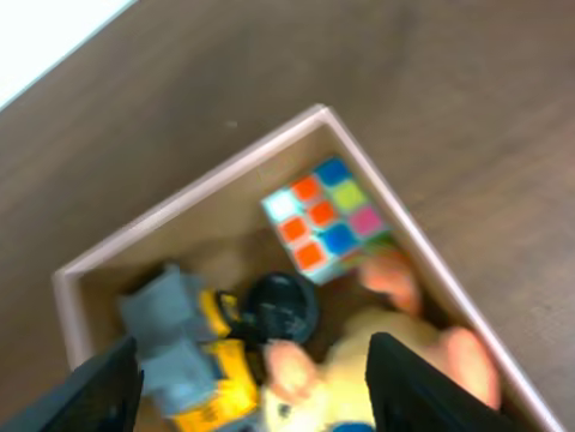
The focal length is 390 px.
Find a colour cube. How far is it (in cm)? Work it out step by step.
Location: (324, 216)
Edge pixels: (301, 179), (353, 265)
Size in pixels = √((353 - 301)² + (265 - 179)²) = 100 px
Real size ≈ 6.2 cm
Depth = focal length · real size / size in pixels = 390 · 6.2 / 100 = 24.2 cm
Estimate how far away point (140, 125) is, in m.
0.398
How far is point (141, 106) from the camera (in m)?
0.407
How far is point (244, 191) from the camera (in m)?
0.240
